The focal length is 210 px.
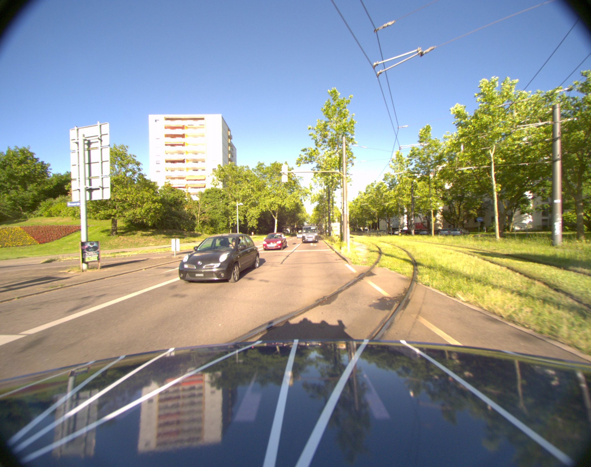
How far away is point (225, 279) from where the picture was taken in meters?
5.91

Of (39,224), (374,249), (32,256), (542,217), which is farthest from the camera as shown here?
(542,217)

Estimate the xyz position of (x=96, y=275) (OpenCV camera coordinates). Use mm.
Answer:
(-8171, 1627, 8473)

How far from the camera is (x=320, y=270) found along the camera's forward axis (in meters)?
7.80

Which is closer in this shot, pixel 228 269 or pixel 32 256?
pixel 228 269

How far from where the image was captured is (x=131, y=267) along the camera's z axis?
33.4ft

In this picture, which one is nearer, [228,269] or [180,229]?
[228,269]

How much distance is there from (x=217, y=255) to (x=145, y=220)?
26.3m

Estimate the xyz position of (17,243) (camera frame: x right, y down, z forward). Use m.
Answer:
(-28.59, 0.75, 21.24)

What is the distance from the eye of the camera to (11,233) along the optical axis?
23858mm

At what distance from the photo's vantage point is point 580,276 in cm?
569

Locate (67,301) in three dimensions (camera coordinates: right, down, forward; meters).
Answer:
(-6.09, 1.74, 5.52)

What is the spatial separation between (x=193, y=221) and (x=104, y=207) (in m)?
14.2

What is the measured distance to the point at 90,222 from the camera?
94.9 ft

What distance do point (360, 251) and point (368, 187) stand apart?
36551 mm

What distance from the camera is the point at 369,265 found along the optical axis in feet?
27.7

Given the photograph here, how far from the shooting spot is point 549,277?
559 centimetres

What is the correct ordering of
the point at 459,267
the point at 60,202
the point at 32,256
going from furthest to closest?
the point at 60,202 > the point at 32,256 > the point at 459,267

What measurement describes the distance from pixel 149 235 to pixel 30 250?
1038 centimetres

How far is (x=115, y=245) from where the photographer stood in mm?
24131

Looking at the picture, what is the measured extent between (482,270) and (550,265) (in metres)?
3.19

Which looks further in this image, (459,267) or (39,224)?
(39,224)

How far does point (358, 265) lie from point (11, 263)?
74.0ft
